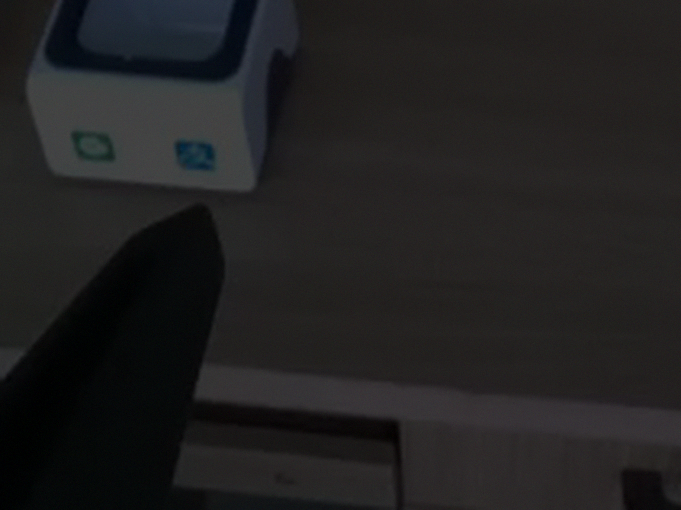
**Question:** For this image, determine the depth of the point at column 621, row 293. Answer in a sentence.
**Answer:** I'd say 46.4 centimetres.

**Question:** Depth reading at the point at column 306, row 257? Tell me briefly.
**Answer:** About 48.4 centimetres.

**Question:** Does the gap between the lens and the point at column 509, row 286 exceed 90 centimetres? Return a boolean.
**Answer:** False

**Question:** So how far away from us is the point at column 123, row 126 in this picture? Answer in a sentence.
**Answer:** The point at column 123, row 126 sits about 49.0 centimetres away.

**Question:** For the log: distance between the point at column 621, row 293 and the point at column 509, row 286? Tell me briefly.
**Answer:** Roughly 5.1 centimetres.

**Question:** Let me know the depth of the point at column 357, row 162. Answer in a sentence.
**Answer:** That's 51.6 centimetres.

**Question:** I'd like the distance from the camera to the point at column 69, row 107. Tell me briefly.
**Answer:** About 48.8 centimetres.

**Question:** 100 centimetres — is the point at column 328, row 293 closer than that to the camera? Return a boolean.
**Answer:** True

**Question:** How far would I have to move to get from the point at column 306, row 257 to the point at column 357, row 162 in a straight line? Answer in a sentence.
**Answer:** It's about 6.1 centimetres.

